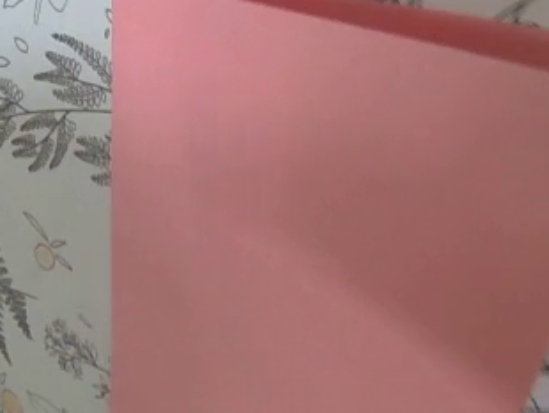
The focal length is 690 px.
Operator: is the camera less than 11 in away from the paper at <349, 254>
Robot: Yep.
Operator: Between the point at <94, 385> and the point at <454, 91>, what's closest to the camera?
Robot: point at <454, 91>
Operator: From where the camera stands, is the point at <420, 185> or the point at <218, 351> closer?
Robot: point at <420, 185>
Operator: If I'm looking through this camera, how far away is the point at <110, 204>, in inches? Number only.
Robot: 6.6
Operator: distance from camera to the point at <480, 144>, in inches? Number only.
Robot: 4.1
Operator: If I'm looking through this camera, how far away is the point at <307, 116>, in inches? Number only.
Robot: 4.7
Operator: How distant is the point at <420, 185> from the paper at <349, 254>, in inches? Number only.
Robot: 0.8
